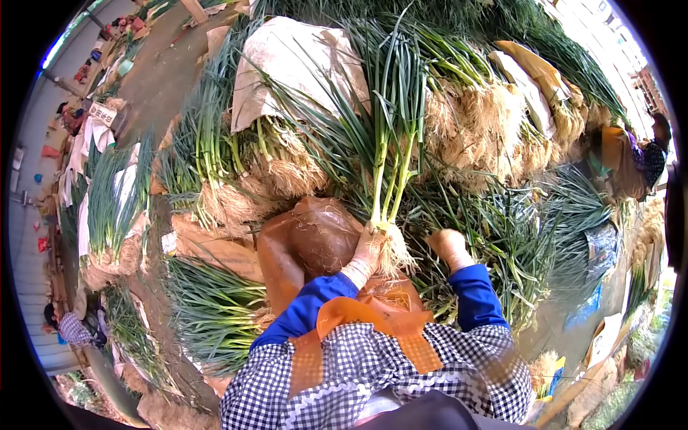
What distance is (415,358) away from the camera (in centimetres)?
23.8

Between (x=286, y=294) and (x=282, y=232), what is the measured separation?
0.535 feet

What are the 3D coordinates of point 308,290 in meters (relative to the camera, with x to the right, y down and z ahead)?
(-0.082, 0.156, 0.454)

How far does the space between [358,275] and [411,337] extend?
7.86 inches

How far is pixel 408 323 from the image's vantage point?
0.328 m

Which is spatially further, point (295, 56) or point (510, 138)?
point (510, 138)

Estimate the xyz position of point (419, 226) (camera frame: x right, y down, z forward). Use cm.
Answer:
(25.5, 2.9, 74.0)

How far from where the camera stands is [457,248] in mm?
503

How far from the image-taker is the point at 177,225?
83.7 centimetres

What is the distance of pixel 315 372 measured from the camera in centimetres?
22.3

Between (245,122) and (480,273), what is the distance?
27.68 inches

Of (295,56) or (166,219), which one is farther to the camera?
(166,219)

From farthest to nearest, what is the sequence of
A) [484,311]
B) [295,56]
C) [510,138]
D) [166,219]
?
[166,219] → [510,138] → [295,56] → [484,311]

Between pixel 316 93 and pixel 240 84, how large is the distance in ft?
0.742

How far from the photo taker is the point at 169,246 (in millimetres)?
996

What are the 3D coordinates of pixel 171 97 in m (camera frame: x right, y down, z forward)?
(-2.148, -1.475, 1.732)

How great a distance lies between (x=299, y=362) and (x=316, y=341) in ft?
0.148

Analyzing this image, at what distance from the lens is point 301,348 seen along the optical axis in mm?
273

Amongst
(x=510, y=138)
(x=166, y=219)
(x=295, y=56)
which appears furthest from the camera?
(x=166, y=219)

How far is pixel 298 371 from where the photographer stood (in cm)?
22.5

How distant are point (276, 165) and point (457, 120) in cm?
47.9

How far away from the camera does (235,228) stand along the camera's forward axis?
0.729 metres
